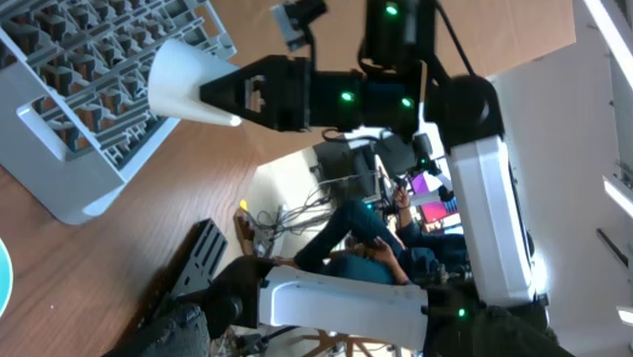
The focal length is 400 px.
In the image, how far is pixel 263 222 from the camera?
262.3 centimetres

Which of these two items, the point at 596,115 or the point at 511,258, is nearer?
the point at 511,258

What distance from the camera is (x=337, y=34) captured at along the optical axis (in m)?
0.854

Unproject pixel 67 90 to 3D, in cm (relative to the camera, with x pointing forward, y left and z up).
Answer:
(51.1, 31.2, 11.0)

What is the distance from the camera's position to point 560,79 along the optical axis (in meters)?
3.202

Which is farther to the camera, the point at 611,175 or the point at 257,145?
the point at 611,175

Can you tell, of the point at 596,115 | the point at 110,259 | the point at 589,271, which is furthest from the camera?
the point at 589,271

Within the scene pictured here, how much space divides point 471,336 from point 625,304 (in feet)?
15.635

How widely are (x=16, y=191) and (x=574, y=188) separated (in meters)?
4.123

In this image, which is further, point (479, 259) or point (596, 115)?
point (596, 115)

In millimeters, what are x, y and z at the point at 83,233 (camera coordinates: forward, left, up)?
(474, 273, -65)

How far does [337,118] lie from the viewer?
1.252ft

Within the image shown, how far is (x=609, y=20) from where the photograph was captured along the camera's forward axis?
237.5 centimetres

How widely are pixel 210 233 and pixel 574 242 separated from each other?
13.531ft

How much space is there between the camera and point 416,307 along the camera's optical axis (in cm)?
43.4

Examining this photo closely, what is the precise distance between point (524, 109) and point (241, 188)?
3225 mm

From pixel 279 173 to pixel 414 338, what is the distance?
9.030 ft

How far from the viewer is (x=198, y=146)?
770 mm

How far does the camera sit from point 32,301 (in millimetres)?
396

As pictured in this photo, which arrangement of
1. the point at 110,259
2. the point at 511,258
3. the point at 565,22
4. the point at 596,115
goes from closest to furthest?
the point at 511,258 < the point at 110,259 < the point at 565,22 < the point at 596,115

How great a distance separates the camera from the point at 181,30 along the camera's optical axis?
740 millimetres

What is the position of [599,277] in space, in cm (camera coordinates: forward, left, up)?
(381.5, -290.1, -101.3)

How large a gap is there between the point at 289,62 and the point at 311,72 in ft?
0.088
